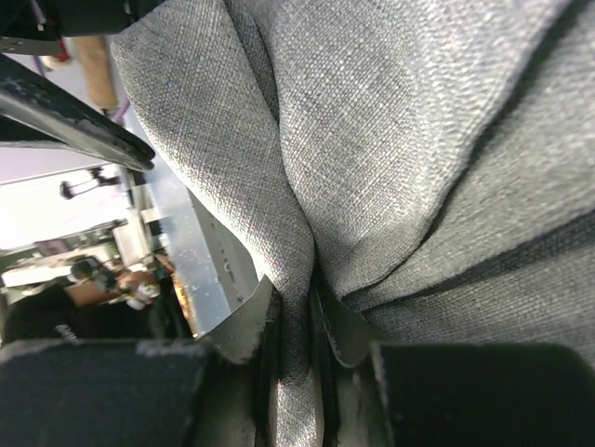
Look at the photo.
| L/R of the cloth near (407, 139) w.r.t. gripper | right |
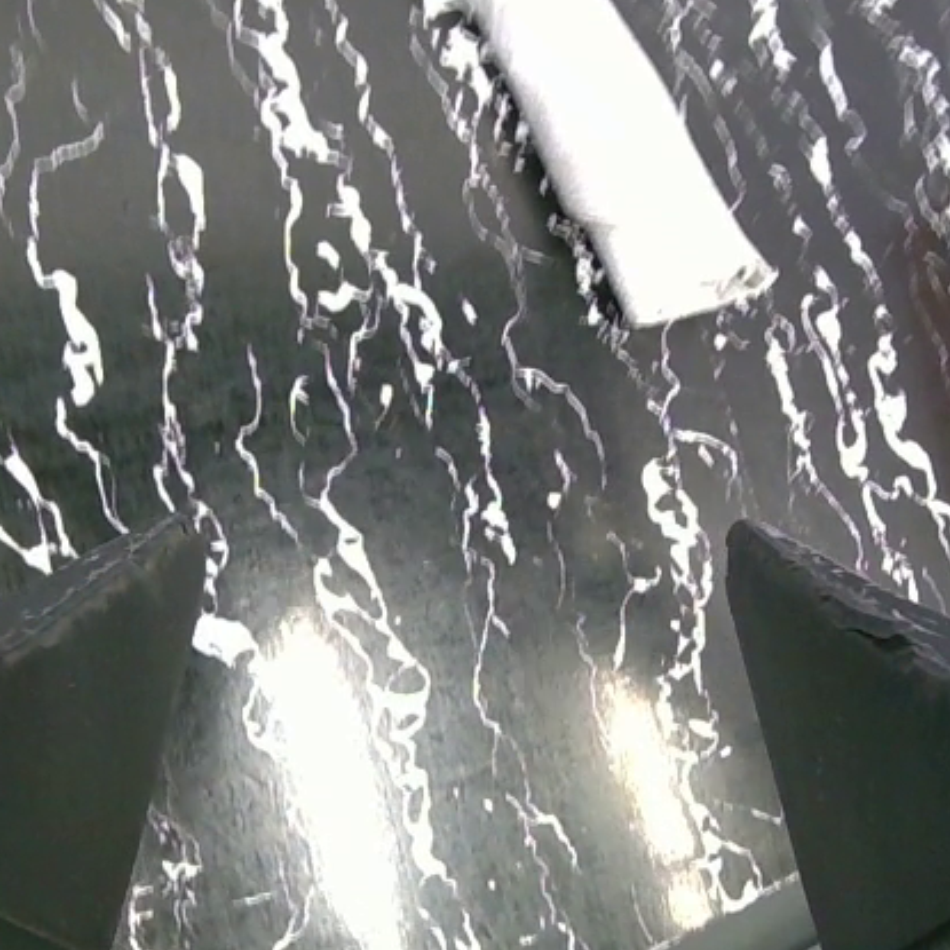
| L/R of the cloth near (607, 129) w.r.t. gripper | right |
